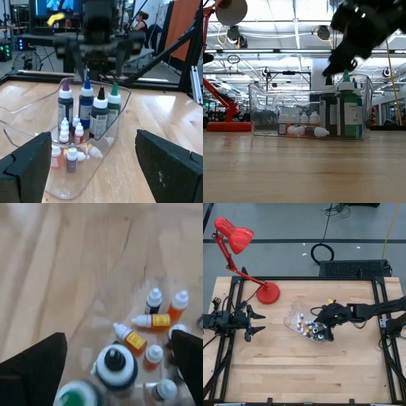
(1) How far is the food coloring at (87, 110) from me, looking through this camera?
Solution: 37.2 centimetres
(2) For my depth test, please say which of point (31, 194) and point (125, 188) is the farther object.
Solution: point (125, 188)
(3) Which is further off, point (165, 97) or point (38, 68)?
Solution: point (38, 68)
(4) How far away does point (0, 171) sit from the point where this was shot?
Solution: 5.6 centimetres
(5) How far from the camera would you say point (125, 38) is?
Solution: 35.8 centimetres
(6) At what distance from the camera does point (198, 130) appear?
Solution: 49.1 centimetres
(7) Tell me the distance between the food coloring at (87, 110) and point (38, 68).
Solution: 260.5 centimetres
